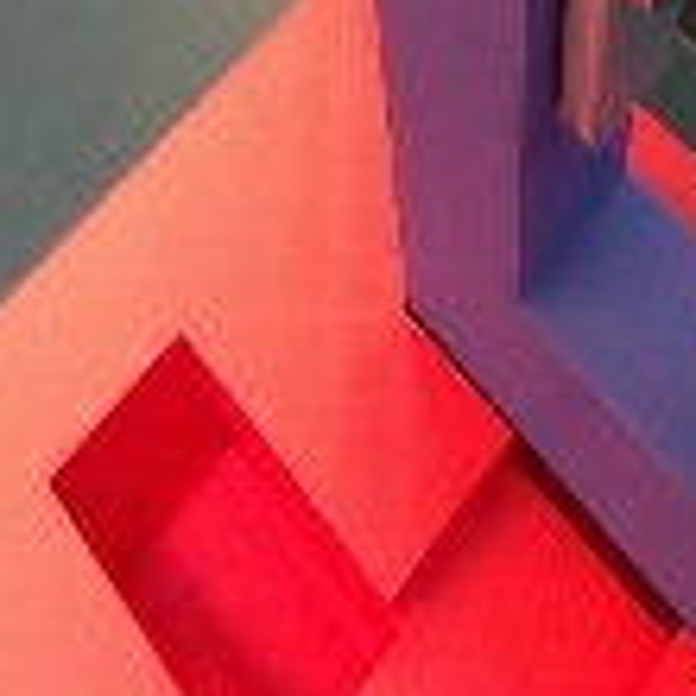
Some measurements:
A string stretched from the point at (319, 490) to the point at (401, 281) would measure 37 mm.
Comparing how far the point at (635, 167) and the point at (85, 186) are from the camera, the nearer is the point at (635, 167).
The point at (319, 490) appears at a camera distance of 195 mm.
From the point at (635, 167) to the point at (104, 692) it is 130 mm.
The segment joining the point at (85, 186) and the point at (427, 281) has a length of 139 mm.
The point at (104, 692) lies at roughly 188 mm from the camera.
